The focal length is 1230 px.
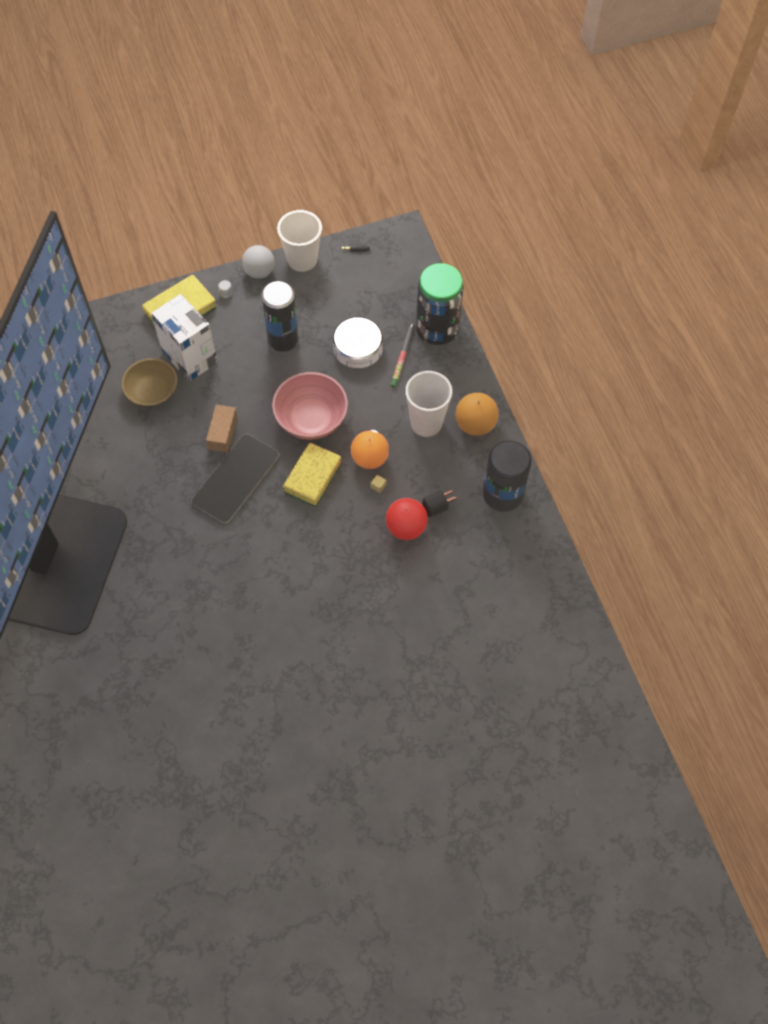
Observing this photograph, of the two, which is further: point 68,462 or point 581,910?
point 68,462

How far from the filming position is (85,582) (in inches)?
74.89

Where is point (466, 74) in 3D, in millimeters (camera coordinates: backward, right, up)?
(-3270, 220, 1165)

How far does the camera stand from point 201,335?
1998 millimetres

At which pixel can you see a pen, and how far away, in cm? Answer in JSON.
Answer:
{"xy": [402, 356], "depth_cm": 209.0}

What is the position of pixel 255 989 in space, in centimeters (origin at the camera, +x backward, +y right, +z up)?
(-165.4, -17.3, -64.3)

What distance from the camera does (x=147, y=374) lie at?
2075 mm

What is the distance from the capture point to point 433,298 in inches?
78.50

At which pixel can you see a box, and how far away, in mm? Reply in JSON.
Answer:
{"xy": [185, 337], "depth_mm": 1978}

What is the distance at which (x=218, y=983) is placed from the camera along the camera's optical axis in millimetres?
1657

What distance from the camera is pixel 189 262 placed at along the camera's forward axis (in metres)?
2.992

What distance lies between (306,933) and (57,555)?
2.273ft

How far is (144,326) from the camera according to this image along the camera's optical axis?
6.970 ft

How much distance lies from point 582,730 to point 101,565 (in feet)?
2.553

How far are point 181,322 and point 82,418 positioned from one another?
237 millimetres

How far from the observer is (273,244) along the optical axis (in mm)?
3018

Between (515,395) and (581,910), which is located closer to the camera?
(581,910)

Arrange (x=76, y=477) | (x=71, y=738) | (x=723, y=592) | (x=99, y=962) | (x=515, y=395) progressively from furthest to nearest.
(x=515, y=395)
(x=723, y=592)
(x=76, y=477)
(x=71, y=738)
(x=99, y=962)

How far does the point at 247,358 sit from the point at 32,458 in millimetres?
491
